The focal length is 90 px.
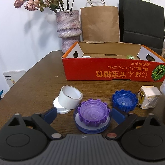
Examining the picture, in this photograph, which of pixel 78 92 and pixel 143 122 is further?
pixel 78 92

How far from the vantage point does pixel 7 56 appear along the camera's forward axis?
700 millimetres

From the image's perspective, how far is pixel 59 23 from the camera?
39.8 centimetres

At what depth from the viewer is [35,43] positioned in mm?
600

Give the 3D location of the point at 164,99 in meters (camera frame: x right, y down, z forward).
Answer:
(0.215, 0.042, 0.176)

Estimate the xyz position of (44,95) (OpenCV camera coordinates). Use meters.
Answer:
(-0.100, 0.033, 0.231)

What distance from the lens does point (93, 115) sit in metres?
0.147

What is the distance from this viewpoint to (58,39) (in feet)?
1.863

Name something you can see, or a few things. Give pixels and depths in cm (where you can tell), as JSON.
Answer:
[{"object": "dark blue cap", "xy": [123, 101], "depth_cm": 18.3}, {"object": "brown paper bag", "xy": [100, 24], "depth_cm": 42.2}, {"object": "white plug adapter", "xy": [148, 97], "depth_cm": 14.9}, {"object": "white tape roll", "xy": [71, 97]}, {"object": "black bag", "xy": [142, 21], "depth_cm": 32.8}, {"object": "purple toothed cap", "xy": [93, 113], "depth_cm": 15.0}]

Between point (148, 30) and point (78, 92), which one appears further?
point (148, 30)

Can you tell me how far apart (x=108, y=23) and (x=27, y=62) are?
2.274 ft

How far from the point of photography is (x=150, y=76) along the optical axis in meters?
0.229

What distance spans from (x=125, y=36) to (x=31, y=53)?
0.671 meters

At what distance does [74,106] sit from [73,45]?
265 mm

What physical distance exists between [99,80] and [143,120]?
0.193 metres

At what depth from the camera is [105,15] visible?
1.282 ft

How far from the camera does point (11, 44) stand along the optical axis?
0.620 m

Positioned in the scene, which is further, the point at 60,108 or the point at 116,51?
the point at 116,51
